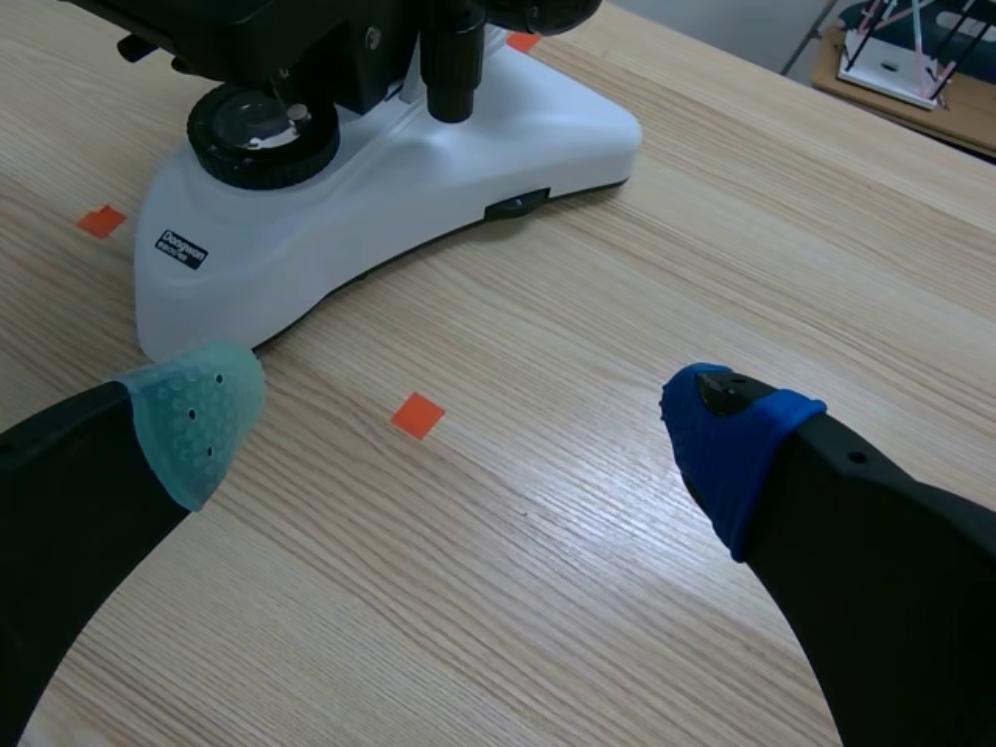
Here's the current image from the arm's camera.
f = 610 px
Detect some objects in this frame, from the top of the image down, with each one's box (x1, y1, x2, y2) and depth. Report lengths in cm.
white and black microscope: [72, 0, 641, 359], 27.6 cm
orange tape square: [507, 33, 542, 53], 45.0 cm
orange tape square: [78, 205, 126, 238], 33.8 cm
orange tape square: [391, 394, 445, 440], 30.0 cm

